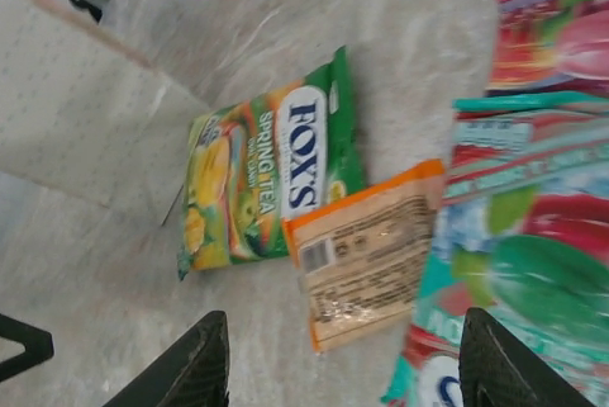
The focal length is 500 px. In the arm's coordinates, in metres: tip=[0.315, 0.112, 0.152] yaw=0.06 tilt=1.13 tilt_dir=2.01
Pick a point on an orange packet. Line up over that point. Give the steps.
Orange packet: pixel (360, 249)
Where the gripper would land: (572, 392)
Offset right in the picture ≈ -0.090 m
Offset up in the picture ≈ 0.075 m
Picture right, in the arm's axes = (cos(yaw), sin(yaw)) = (cos(0.06), sin(0.06)) = (0.998, 0.060)
Picture up, in the arm's axes = (-sin(yaw), cos(yaw)) = (-0.060, 0.998)
Move = offset right × picture right + offset up × picture up = -0.090 × (0.998, 0.060) + 0.075 × (-0.060, 0.998) = (-0.094, 0.069) m
New position = tip + move = (0.315, 0.112) + (-0.094, 0.069) = (0.221, 0.181) m
Length of the move = √((-0.094)² + 0.069²) = 0.117 m
Lined up already (within 0.02 m)? 0.117 ≥ 0.02, so no
